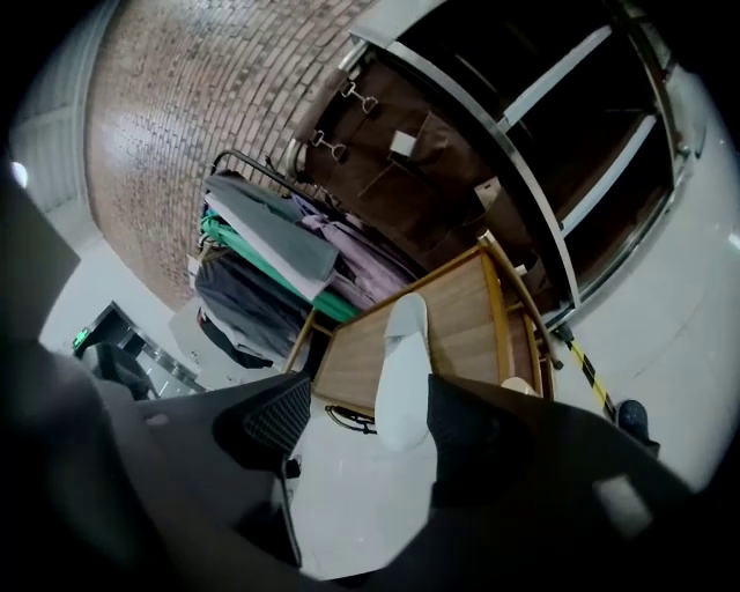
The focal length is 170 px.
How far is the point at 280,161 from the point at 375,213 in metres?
0.69

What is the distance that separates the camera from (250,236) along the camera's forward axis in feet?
1.47

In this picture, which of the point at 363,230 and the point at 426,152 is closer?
the point at 426,152

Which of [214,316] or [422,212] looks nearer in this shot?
[422,212]

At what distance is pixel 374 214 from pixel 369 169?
0.09 meters

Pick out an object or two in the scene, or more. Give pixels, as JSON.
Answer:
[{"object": "slipper", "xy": [399, 370]}]

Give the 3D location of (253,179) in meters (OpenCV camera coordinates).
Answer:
(-0.590, -0.587, 0.695)

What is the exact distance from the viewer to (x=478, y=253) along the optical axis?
283 mm

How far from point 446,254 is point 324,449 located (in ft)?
5.74

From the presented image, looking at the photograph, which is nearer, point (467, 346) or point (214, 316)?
point (467, 346)

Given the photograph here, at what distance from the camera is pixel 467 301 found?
0.858 feet

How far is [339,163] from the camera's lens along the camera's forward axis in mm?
300

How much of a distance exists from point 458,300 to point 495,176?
0.24m

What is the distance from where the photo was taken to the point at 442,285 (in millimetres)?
338

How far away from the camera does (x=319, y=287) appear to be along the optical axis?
523 millimetres

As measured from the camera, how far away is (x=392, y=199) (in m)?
0.31

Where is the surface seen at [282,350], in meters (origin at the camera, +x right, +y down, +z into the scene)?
(-0.409, 0.260, 0.750)

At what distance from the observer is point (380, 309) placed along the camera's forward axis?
0.52 metres
